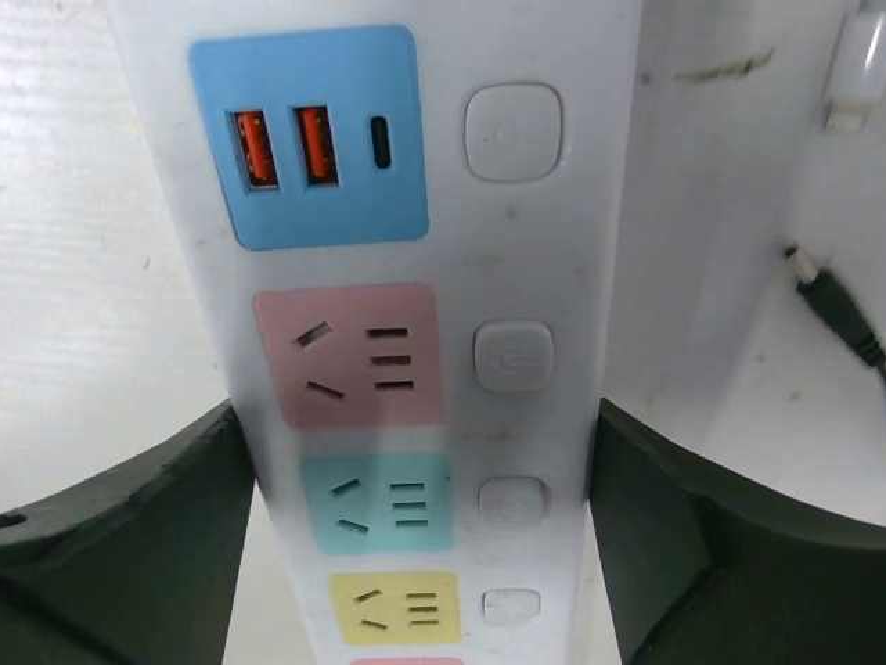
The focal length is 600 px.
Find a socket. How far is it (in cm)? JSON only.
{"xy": [352, 335], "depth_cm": 11.1}
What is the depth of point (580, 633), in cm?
21.5
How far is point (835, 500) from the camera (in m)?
0.17
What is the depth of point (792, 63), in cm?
11.1
